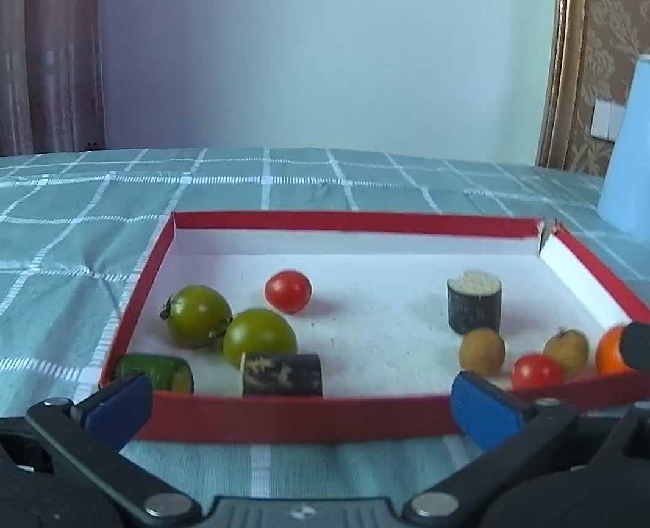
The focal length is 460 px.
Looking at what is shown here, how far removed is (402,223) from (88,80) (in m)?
1.193

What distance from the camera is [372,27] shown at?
1.019 m

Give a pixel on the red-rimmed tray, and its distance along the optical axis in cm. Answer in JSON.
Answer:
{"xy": [291, 415], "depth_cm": 17.4}

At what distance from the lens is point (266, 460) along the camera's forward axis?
7.10 inches

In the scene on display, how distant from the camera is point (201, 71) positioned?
1.120 meters

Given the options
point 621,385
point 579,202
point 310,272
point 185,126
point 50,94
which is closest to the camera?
point 621,385

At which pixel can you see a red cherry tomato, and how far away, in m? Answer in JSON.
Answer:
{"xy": [288, 291], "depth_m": 0.265}

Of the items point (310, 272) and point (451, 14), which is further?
point (451, 14)

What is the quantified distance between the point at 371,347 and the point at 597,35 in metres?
1.028

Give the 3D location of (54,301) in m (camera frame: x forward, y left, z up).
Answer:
(0.262, 0.178, -0.025)

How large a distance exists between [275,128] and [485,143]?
1.811 feet

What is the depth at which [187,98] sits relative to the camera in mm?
1157

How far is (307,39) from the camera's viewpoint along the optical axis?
3.457ft

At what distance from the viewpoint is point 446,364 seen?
0.245m

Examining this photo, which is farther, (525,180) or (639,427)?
(525,180)

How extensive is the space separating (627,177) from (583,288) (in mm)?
271

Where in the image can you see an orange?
(611, 349)

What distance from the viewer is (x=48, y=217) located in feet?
1.239

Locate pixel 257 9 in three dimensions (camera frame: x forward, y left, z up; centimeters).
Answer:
(103.0, 16.8, 65.4)

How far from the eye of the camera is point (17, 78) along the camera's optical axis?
0.789 m
